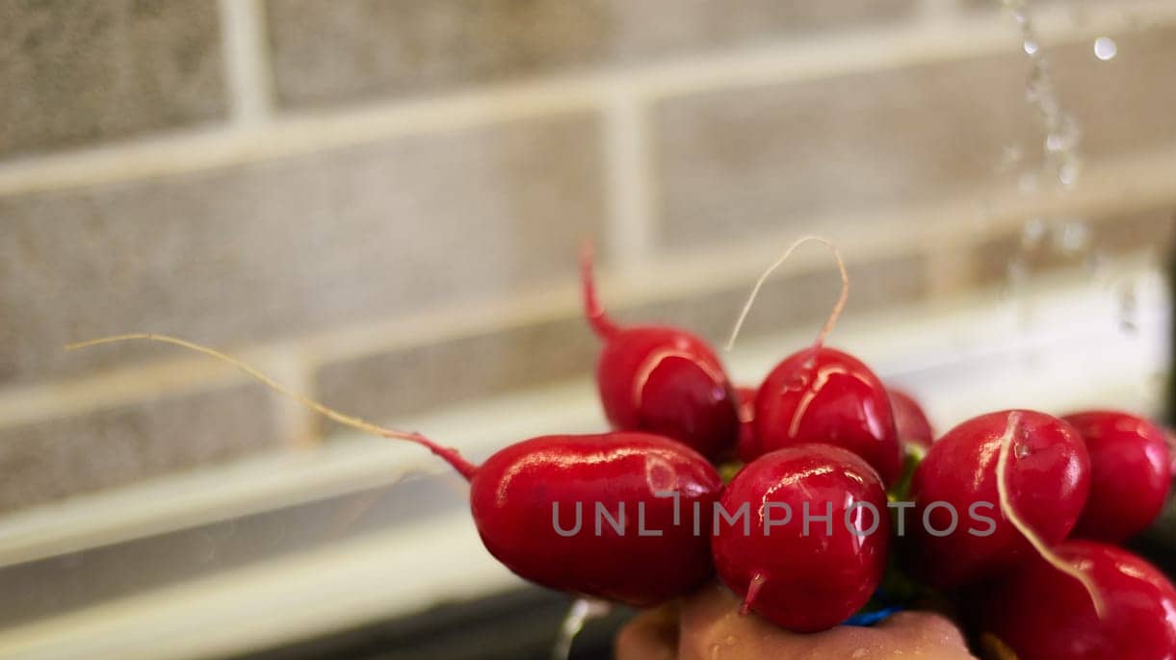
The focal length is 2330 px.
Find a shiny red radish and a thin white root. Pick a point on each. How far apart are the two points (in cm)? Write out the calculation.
Shiny red radish: at (566, 490), depth: about 54.8 cm
Thin white root: at (290, 394), depth: about 59.1 cm
Gap across the image: about 7.8 cm
Depth gap = 59.1 - 54.8 = 4.3 cm
Straight-line distance = sqrt(gap across the image^2 + depth gap^2) = sqrt(7.8^2 + 4.3^2) = 8.9 cm
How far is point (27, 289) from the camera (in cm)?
70.1
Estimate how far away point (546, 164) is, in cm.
79.4
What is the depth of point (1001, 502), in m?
0.54
